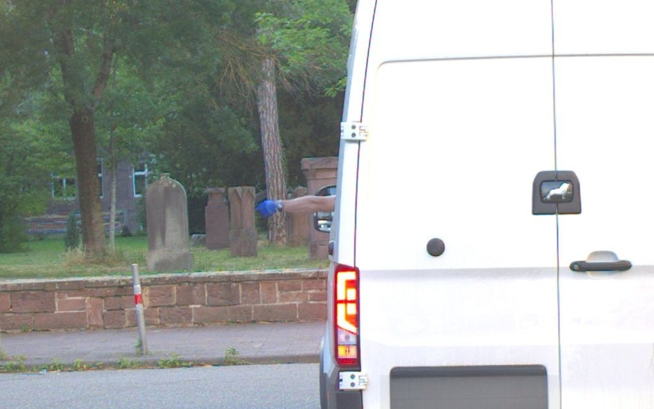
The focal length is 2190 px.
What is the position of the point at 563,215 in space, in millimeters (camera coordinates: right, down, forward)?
(973, 43, 9002)

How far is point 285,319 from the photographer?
2551cm

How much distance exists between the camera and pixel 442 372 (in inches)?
357

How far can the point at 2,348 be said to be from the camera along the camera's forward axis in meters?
23.9

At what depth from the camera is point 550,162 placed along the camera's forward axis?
29.6 ft

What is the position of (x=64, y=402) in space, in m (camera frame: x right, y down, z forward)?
(-2.11, 1.58, 17.61)

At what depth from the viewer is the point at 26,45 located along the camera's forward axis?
4156 cm

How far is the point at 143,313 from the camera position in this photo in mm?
25637

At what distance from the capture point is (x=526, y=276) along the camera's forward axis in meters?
9.06

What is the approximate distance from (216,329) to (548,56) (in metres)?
16.4

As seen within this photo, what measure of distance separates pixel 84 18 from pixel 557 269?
104ft

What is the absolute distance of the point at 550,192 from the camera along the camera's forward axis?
29.7ft

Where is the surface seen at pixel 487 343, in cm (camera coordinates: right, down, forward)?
(66, 57, 903)

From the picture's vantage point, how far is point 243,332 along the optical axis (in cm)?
2463
